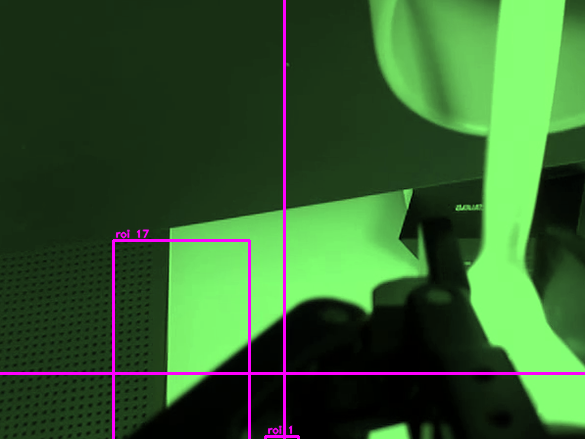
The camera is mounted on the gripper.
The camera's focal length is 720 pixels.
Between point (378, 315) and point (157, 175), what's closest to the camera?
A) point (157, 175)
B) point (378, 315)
B) point (378, 315)
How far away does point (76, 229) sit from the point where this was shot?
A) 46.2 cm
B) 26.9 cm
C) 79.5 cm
A) 46.2 cm
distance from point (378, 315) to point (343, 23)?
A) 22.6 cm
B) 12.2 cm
A) 22.6 cm
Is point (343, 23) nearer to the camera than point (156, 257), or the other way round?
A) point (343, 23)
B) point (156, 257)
A) point (343, 23)
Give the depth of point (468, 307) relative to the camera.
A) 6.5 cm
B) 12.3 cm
B) 12.3 cm
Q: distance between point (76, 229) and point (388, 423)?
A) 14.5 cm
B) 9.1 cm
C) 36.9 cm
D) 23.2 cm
C) 36.9 cm
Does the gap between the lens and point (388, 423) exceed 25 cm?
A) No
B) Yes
A) No
